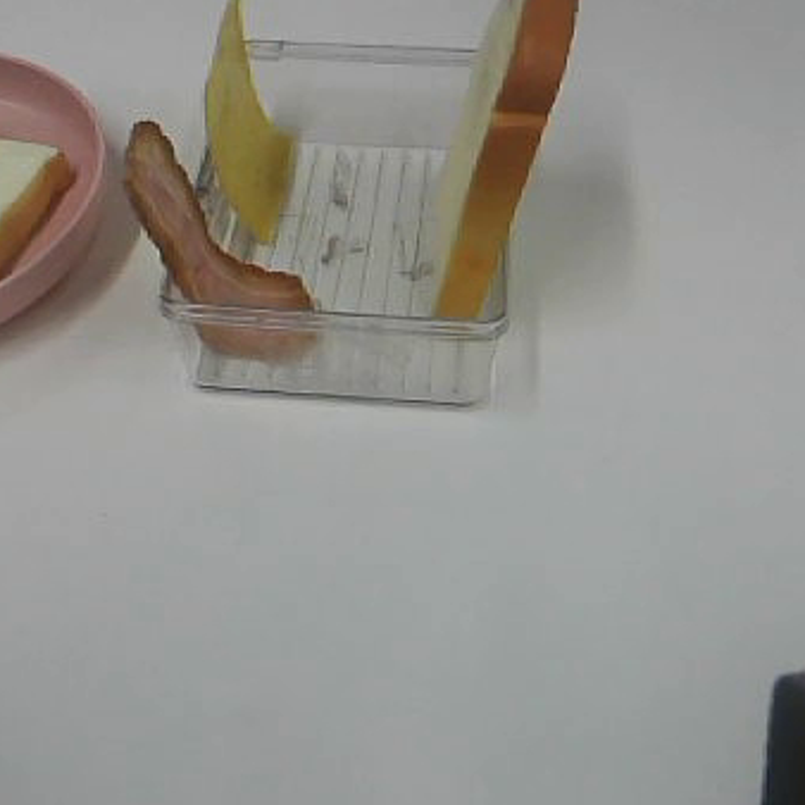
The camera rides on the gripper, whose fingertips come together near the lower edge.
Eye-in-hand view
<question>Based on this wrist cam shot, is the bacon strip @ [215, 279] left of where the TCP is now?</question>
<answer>Yes.</answer>
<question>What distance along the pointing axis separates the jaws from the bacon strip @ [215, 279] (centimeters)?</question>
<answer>35.5 centimetres.</answer>
